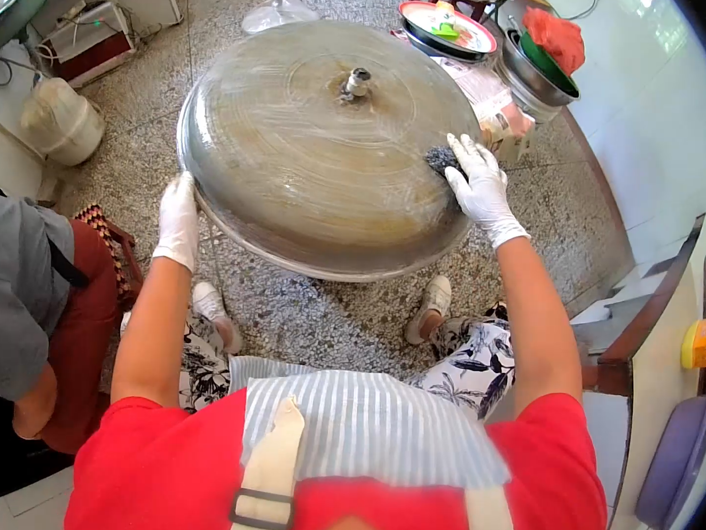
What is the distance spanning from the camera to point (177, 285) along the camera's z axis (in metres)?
0.326

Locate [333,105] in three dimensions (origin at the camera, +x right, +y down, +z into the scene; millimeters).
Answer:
(-20, -231, 397)

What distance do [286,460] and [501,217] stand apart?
0.346 meters

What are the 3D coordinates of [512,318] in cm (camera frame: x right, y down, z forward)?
(19.9, 6.3, 33.3)

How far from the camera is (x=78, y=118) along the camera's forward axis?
2.164 ft

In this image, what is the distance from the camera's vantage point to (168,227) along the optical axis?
1.070 feet

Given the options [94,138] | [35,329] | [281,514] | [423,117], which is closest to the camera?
[281,514]

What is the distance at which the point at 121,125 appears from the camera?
0.905m

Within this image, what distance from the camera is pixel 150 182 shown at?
34.57 inches

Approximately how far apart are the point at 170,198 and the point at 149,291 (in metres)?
0.130

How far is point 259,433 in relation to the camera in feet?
0.643

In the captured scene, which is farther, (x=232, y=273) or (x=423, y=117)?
(x=232, y=273)

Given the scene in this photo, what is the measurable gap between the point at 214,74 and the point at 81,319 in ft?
1.726

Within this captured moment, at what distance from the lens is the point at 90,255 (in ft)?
1.383

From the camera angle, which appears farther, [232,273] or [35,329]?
[232,273]

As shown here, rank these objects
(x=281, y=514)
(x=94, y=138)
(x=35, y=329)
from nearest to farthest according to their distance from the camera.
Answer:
1. (x=281, y=514)
2. (x=35, y=329)
3. (x=94, y=138)

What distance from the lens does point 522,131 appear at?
780 mm

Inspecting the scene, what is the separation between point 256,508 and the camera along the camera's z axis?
0.418ft

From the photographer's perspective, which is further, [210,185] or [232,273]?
[232,273]

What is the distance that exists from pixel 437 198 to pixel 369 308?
54.9 centimetres

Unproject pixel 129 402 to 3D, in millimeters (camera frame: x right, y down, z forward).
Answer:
(-215, 139, 216)

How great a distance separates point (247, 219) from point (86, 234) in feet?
1.305

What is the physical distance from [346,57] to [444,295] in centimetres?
71.6
